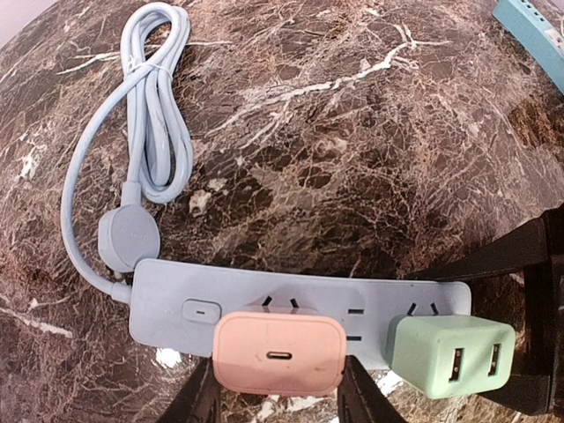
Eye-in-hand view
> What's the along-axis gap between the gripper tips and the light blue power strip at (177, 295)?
0.043 meters.
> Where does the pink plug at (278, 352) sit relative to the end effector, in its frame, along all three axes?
Left by 0.001 meters, up by 0.011 meters and forward by 0.000 meters.
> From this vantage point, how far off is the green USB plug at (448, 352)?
0.081 meters.
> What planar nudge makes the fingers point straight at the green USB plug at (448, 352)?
Right by 0.055 meters and up by 0.012 meters.
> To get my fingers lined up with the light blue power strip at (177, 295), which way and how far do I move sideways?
Left by 0.048 meters.
